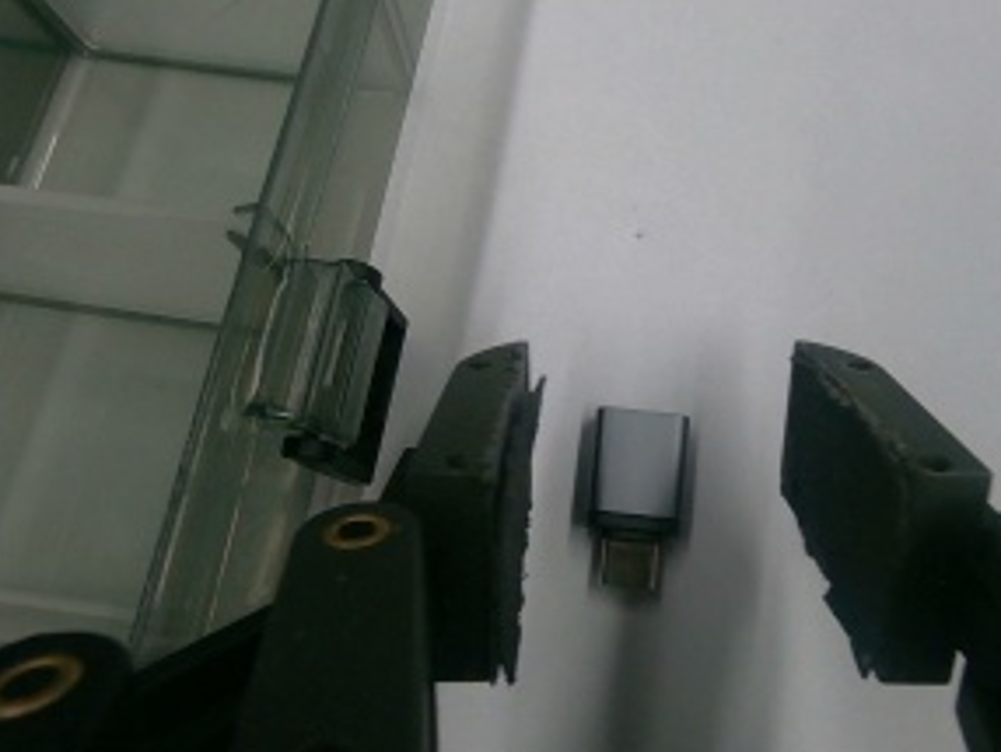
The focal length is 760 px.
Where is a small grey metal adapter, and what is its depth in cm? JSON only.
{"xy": [638, 435], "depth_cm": 11.7}
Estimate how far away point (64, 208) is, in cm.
8.7
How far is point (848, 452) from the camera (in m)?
0.079
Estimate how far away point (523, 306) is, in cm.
13.1
